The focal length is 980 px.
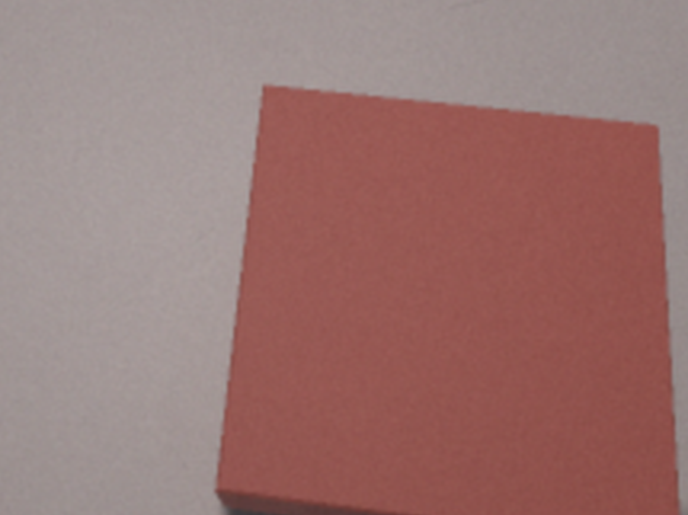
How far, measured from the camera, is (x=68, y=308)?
0.164 metres

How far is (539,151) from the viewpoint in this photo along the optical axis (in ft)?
0.411

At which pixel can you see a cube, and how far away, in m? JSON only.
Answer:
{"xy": [456, 327], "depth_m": 0.118}

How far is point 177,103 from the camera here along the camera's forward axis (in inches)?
6.92

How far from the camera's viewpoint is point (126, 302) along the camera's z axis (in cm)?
16.5
